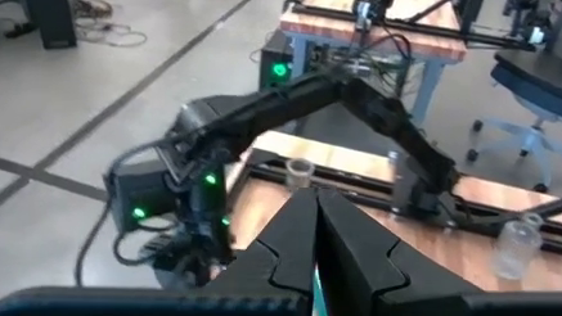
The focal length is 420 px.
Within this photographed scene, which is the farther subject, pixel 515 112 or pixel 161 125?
pixel 515 112

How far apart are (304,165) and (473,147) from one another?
2107 mm

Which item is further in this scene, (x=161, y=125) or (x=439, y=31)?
(x=161, y=125)

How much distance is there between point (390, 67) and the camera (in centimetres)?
293.4

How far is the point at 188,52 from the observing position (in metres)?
3.505

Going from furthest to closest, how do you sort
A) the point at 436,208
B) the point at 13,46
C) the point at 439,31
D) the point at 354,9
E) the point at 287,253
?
the point at 13,46 > the point at 439,31 > the point at 354,9 > the point at 436,208 > the point at 287,253

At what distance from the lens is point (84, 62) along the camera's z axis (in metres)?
3.179

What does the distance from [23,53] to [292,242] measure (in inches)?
149.98

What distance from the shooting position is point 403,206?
84.5cm

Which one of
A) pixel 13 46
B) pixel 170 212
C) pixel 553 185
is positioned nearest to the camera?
pixel 170 212

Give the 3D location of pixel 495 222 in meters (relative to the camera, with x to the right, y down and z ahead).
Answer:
(0.414, 0.125, 0.808)

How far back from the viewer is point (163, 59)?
3.349 meters

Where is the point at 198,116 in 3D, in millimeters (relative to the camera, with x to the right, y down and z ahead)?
(-91, -47, 462)

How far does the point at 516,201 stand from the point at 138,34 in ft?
11.629

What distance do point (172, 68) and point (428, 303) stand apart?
338.1 centimetres

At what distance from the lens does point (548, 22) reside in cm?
146.5

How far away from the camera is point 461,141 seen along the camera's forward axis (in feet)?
8.674

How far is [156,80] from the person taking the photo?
3054mm

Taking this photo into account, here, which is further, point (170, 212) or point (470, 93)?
point (470, 93)

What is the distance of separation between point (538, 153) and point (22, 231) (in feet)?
8.850

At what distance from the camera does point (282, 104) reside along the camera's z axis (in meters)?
0.494

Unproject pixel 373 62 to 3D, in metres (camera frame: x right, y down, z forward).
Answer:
(0.658, -0.682, 2.931)
